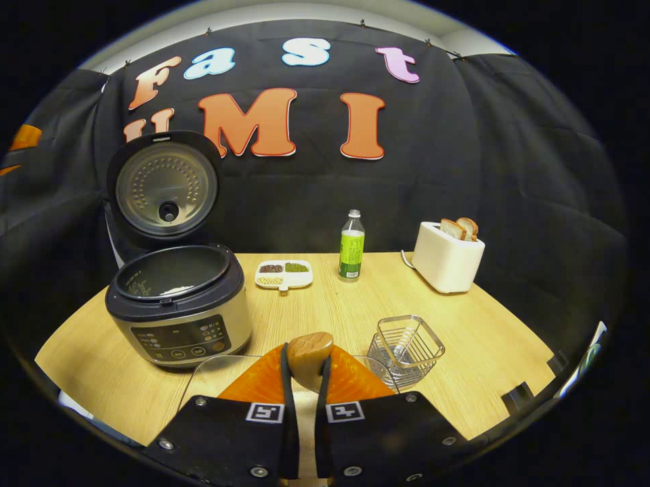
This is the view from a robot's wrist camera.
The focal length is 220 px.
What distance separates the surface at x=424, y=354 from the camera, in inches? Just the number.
12
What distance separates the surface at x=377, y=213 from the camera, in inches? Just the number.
32
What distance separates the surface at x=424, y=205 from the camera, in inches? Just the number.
32
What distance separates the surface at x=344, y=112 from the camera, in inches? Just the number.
26
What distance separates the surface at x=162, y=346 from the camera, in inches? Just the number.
8
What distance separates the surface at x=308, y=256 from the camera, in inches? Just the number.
31
